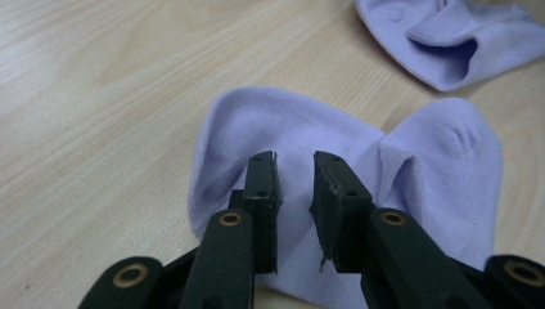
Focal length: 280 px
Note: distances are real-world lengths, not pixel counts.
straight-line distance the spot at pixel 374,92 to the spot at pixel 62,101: 16 cm
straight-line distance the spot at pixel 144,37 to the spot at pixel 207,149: 10 cm
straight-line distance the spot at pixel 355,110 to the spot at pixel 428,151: 5 cm
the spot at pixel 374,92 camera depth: 15 cm
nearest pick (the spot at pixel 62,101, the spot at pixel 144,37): the spot at pixel 62,101
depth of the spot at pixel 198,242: 10 cm
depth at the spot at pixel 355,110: 15 cm
